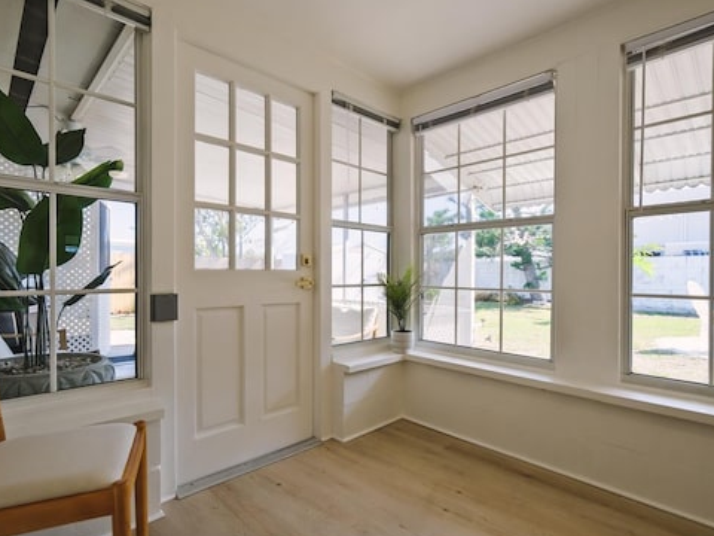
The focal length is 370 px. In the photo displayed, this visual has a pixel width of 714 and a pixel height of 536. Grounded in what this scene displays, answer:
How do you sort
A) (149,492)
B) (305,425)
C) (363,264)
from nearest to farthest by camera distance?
(149,492)
(305,425)
(363,264)

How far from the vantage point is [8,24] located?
57.9 inches

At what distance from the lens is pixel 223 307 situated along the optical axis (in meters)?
2.05

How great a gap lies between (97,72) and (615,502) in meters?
3.20

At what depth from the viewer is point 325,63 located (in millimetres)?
2537

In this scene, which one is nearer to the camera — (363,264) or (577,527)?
(577,527)

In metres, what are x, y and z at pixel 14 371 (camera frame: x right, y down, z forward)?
(-1.38, 0.42, 1.42)

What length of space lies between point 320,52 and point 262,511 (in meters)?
2.69

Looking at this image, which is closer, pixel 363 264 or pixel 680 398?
pixel 680 398

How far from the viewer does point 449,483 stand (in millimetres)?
1992

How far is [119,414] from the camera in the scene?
1.52 metres

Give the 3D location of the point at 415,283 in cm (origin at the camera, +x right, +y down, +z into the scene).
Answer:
(46, 13, 301)

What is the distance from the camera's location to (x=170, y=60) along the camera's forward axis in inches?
71.3

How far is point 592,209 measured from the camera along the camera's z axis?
2196 mm

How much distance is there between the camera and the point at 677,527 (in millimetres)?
1699

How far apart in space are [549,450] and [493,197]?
162 centimetres

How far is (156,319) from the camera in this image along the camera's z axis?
1729 mm

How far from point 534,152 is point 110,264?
2.52m

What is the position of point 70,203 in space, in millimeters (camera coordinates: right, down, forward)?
(-1240, -277, 1564)

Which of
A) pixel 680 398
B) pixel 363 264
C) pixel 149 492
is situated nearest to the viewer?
pixel 149 492

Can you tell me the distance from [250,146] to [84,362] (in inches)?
55.3

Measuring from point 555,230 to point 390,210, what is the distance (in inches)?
49.6
